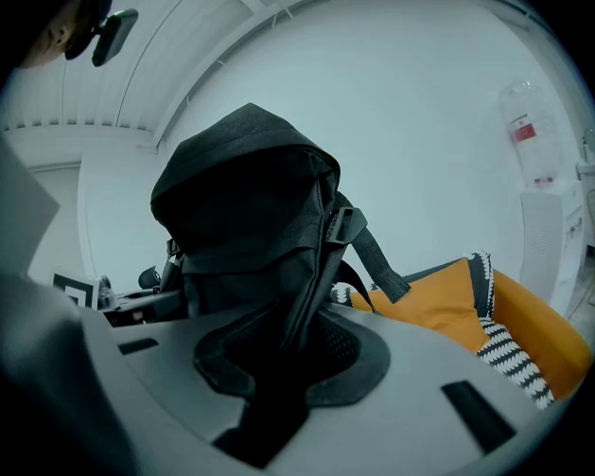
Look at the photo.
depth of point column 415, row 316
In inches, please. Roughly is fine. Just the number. 15
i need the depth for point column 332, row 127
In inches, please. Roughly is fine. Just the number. 22
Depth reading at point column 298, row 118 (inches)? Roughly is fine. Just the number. 24
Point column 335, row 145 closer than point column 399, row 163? no
